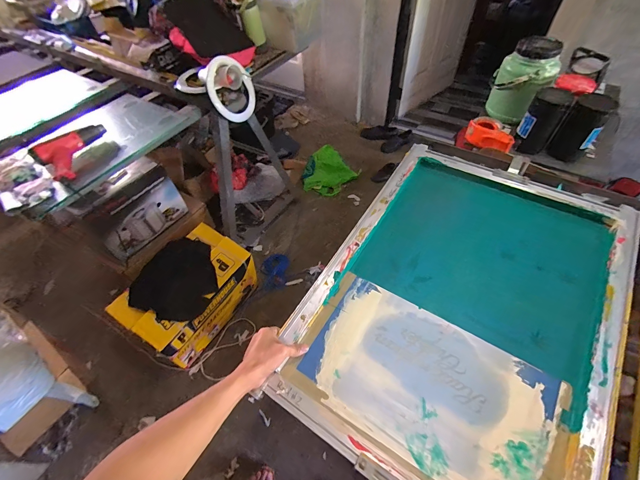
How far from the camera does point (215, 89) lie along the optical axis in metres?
1.266

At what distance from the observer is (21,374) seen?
116.1 centimetres

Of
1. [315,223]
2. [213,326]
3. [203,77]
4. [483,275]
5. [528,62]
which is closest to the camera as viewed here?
[483,275]

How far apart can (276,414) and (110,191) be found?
129.2cm

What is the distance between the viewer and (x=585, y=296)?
585mm

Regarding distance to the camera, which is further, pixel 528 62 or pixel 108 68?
pixel 108 68

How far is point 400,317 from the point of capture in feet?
1.996

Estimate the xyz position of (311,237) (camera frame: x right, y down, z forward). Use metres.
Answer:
(-0.055, -0.013, 1.917)

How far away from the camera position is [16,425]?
117.1cm

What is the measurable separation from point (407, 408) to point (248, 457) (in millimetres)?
1079

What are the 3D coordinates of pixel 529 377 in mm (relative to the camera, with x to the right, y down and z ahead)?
(373, 244, 530)

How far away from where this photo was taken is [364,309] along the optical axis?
630 mm

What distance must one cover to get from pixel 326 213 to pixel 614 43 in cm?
183.8

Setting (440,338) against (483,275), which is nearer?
(440,338)

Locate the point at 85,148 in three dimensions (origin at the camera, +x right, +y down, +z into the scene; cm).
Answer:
(-91.8, -36.0, 116.9)

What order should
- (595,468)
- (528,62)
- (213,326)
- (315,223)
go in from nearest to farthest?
1. (595,468)
2. (528,62)
3. (213,326)
4. (315,223)

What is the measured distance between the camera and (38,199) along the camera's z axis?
37.52 inches

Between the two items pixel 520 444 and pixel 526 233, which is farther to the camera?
pixel 526 233

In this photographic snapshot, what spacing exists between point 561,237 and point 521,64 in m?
0.628

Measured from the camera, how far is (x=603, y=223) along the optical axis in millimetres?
676

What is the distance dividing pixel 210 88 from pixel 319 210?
42.03 inches

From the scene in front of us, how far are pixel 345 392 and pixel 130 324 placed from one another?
3.392 ft

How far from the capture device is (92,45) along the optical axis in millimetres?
1806
